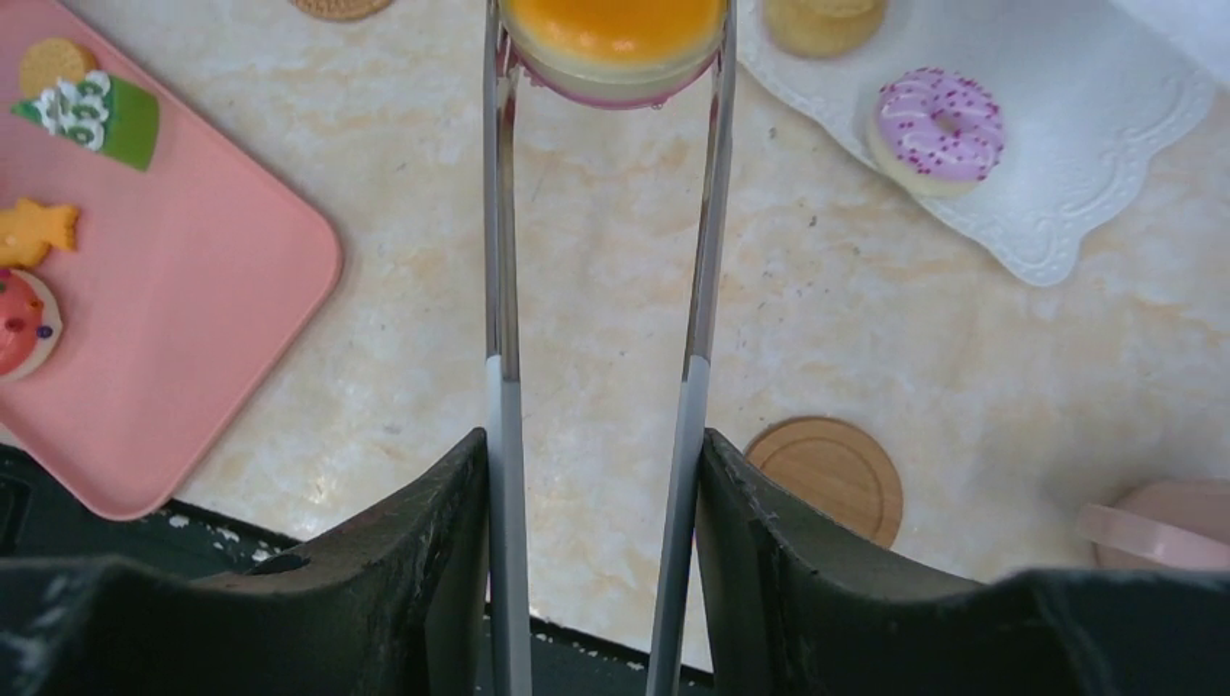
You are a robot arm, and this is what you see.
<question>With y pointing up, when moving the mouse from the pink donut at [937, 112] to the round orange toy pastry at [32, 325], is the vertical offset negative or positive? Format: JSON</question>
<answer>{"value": "negative"}</answer>
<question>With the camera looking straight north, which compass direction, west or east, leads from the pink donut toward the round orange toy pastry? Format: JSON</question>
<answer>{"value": "west"}</answer>
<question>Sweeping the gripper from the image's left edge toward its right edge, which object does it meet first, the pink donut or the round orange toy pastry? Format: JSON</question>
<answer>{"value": "the round orange toy pastry"}</answer>
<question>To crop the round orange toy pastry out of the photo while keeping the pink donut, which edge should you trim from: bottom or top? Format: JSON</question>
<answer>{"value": "bottom"}</answer>
